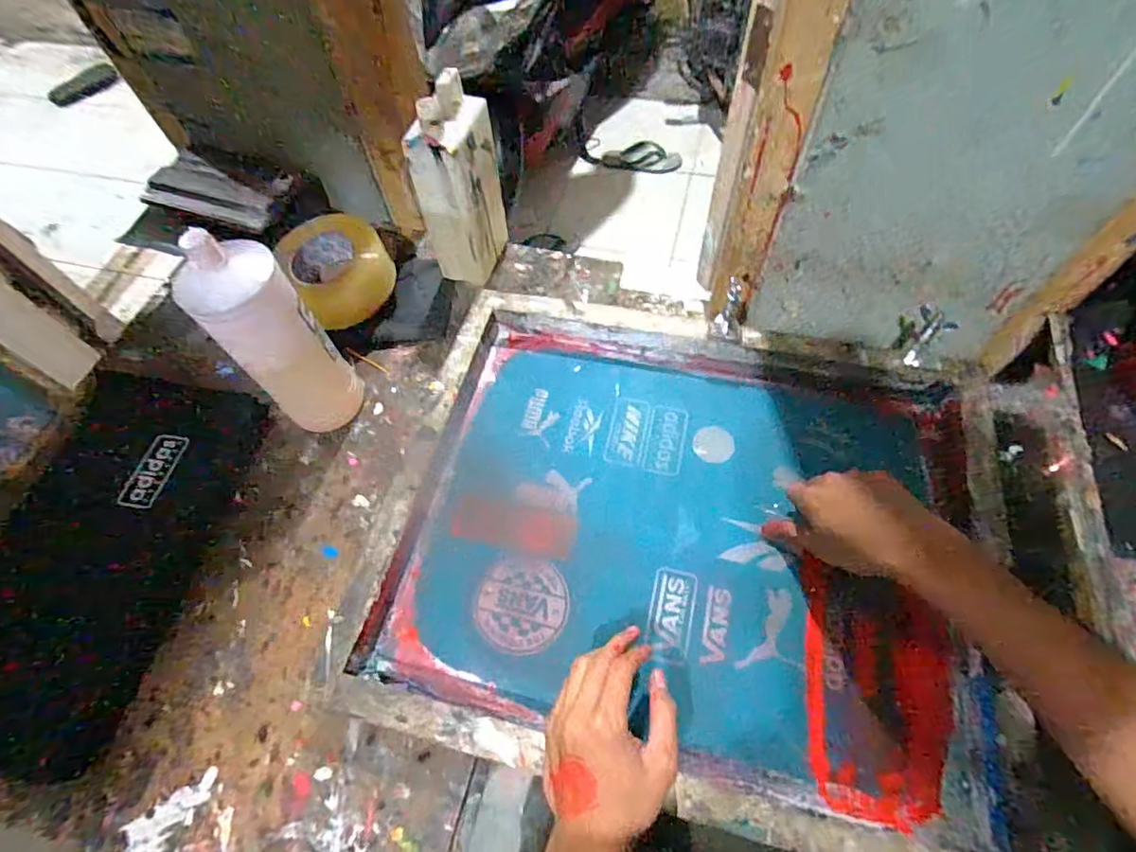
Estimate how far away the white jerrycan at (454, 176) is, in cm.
62.9
